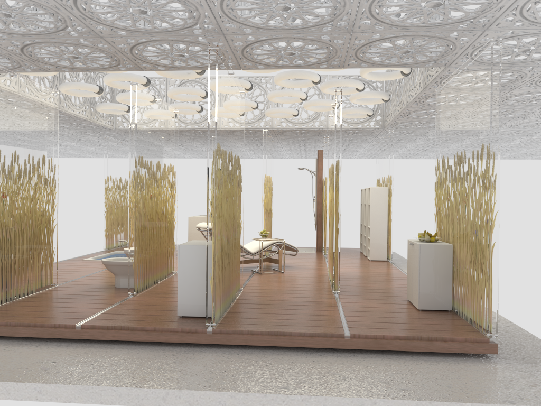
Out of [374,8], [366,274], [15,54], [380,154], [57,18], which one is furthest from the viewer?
[380,154]

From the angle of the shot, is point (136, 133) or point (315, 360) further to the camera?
point (136, 133)

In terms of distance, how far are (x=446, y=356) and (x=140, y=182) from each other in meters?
3.95

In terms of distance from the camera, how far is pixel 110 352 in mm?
4100

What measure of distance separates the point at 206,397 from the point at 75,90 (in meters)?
6.69

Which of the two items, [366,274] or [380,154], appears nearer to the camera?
[366,274]

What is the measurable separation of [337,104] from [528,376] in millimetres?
4130

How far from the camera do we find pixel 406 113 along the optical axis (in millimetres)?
8547

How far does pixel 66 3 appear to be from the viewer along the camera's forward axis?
152 inches

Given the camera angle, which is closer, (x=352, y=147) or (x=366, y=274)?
(x=366, y=274)

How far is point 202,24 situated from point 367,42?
1670mm

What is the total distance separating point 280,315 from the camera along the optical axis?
4.81 metres

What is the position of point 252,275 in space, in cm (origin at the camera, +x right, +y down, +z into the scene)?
(-29, 115, 743)

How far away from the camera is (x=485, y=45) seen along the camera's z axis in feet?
13.8

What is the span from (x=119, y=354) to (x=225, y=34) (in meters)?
3.12

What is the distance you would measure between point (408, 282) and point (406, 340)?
158 centimetres

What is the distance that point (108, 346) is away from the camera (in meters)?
4.28

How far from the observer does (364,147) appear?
1383cm

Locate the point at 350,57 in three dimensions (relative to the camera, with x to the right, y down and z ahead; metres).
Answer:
(0.90, -1.63, 5.24)

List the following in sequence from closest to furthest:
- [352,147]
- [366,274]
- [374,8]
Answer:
1. [374,8]
2. [366,274]
3. [352,147]

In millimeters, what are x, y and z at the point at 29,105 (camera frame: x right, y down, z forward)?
(-2885, -1169, 5617)

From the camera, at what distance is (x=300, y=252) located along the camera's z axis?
10.7 m

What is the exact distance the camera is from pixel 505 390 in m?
3.37
